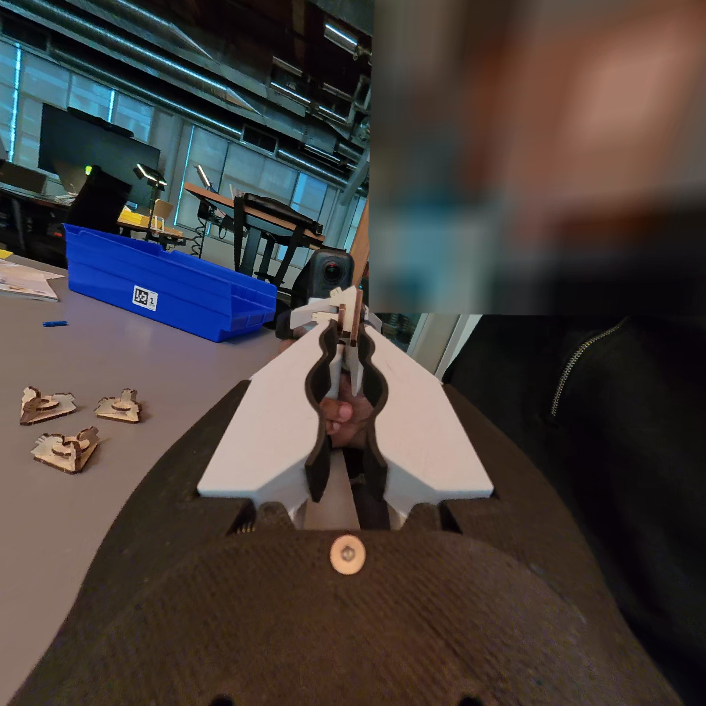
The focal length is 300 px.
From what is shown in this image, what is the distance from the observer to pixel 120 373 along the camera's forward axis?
303 millimetres

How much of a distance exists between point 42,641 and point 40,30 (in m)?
8.22

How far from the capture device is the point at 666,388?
0.19 metres

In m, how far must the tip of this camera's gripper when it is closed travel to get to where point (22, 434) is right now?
0.23

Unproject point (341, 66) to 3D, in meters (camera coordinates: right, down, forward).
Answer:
(-0.130, -3.312, 3.427)

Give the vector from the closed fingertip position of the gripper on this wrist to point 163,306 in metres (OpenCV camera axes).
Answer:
(-0.306, -0.061, 0.325)

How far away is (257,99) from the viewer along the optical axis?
14.402 feet

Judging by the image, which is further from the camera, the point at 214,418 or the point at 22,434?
the point at 22,434

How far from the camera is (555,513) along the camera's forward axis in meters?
0.06

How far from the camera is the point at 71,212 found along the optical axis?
1.75m

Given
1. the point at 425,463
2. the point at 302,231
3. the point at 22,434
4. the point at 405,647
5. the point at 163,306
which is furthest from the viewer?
the point at 302,231

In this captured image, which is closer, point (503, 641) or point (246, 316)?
point (503, 641)

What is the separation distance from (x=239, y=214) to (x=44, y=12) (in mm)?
5466

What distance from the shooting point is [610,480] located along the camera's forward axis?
0.632ft

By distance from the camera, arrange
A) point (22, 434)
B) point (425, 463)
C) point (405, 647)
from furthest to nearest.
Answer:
point (22, 434) → point (425, 463) → point (405, 647)

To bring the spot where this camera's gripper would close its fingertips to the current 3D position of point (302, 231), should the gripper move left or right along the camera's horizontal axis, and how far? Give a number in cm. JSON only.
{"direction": "left", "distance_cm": 27.6}

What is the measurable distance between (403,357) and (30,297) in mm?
555

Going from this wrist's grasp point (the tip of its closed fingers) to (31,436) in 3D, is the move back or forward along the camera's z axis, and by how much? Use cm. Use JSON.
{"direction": "forward", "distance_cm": 4.3}

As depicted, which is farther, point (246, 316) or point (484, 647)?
point (246, 316)

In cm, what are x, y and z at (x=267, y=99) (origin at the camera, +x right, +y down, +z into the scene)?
(-127.8, -377.9, 440.9)

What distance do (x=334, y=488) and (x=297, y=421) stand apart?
192mm

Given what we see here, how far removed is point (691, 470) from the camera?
0.541ft

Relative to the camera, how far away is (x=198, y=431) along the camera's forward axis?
0.08 metres

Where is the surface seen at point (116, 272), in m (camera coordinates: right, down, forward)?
(-0.375, -0.127, 0.469)

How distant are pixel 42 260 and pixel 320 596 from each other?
263.3cm

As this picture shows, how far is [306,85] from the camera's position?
149.69 inches

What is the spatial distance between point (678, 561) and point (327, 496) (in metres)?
0.21
